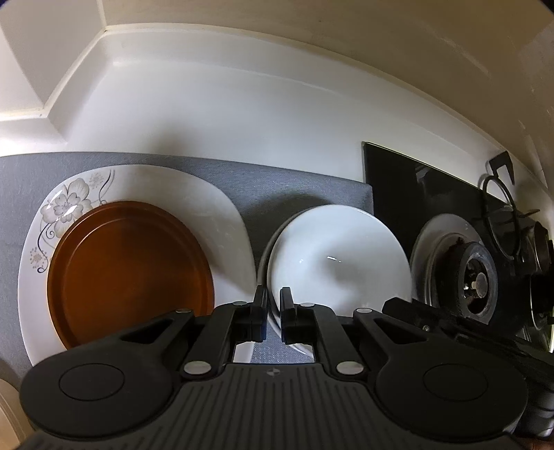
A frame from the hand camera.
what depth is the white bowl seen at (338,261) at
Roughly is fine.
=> 0.18 m
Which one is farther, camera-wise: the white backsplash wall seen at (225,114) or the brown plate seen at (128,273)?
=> The white backsplash wall
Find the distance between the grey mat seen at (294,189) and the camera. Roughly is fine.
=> 0.25 m
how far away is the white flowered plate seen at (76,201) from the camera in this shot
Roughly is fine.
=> 0.17 m
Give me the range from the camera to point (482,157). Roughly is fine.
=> 0.36 m
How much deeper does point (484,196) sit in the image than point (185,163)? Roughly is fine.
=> 0.11 m
